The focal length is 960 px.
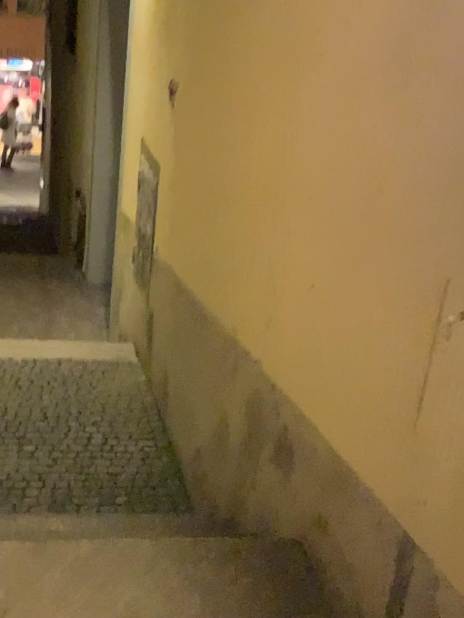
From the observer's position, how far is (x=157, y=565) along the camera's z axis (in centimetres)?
230

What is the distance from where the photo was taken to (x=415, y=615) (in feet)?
5.68

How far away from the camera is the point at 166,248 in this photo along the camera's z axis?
458cm

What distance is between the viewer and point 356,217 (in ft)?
7.02

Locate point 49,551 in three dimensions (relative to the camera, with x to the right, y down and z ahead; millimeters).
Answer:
(-457, 607, 2340)

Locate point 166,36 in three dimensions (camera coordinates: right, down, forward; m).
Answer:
(-0.33, -1.34, 4.84)

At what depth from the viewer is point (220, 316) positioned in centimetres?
341

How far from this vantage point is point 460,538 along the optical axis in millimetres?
1562

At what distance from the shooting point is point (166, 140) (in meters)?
4.74

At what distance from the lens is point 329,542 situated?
222 centimetres

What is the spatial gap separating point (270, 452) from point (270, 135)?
92 centimetres

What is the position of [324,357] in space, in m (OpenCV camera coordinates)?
(0.22, 0.12, 2.32)

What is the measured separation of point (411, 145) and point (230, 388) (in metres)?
1.53

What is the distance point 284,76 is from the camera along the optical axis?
2.71 m
